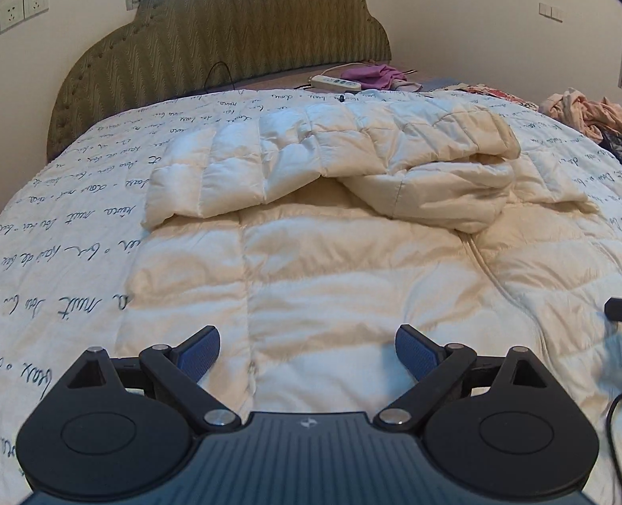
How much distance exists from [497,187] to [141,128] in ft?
2.022

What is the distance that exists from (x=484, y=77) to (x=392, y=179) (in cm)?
206.8

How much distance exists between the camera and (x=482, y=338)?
14.8 centimetres

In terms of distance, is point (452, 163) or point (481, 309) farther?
point (452, 163)

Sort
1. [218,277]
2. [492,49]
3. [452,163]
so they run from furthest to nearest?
[492,49] → [452,163] → [218,277]

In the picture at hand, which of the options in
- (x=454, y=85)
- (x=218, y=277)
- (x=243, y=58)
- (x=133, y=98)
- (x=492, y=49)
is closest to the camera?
(x=218, y=277)

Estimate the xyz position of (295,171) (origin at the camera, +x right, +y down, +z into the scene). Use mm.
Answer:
(-12, -64, 230)

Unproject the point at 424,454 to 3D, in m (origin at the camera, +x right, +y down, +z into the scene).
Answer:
(0.023, 0.040, 0.047)

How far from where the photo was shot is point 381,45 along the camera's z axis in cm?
169.3

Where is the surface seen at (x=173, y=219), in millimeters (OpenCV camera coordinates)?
(-113, -28, 228)

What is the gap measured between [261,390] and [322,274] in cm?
8.5

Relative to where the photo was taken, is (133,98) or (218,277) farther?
(133,98)

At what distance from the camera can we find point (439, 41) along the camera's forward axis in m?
1.568

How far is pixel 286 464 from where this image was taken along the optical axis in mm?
45

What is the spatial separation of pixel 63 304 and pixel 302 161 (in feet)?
0.763

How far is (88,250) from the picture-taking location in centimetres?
23.0

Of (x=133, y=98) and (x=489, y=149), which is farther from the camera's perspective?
(x=133, y=98)

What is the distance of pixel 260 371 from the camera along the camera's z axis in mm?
145

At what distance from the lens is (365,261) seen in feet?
0.661

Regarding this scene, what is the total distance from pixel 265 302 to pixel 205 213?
0.095 m

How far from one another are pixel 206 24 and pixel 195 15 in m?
0.062

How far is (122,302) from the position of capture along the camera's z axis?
18.8 cm

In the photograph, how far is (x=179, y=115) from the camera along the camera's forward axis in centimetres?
54.6
